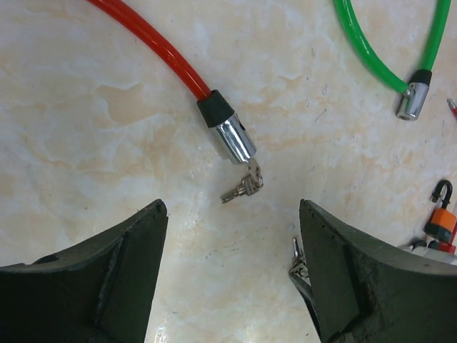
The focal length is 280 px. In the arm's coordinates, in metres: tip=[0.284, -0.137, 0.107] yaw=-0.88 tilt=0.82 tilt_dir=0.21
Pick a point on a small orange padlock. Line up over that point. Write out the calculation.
Small orange padlock: pixel (440, 226)
Where the gripper would land: (185, 178)
Gap right in the picture ≈ 0.374 m
Gap up in the picture ≈ -0.103 m
Picture right, in the arm's axes = (cos(yaw), sin(yaw)) = (cos(-0.88), sin(-0.88)) = (0.637, -0.771)
Picture up, in the arm's axes = (-sin(yaw), cos(yaw)) = (0.771, 0.637)
Move = gap right × picture right + gap up × picture up = 0.374 × (0.637, -0.771) + (-0.103) × (0.771, 0.637) = (0.159, -0.354) m
Goal = tip + move = (0.284, -0.137) + (0.159, -0.354) = (0.443, -0.491) m
Distance to move = √(0.159² + (-0.354)²) = 0.388 m
Lined up to begin with (within 0.02 m)? 0.388 ≥ 0.02, so no
